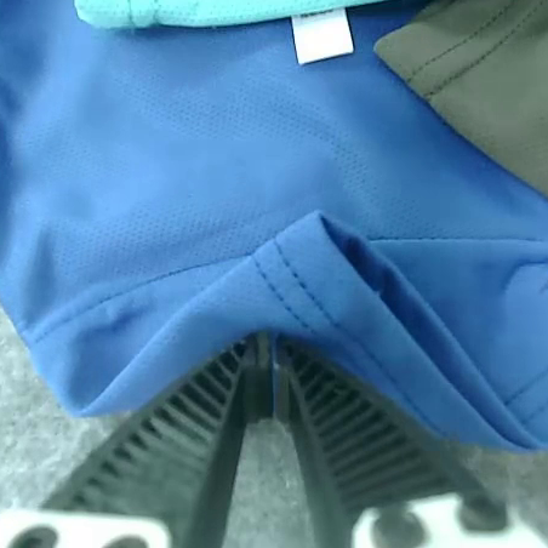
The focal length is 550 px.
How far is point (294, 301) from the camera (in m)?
0.12
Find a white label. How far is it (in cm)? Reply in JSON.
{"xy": [321, 35], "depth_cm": 13.8}
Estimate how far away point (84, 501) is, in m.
0.08
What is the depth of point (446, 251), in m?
0.13
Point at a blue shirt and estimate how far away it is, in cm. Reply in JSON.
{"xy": [159, 171], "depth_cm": 13.2}
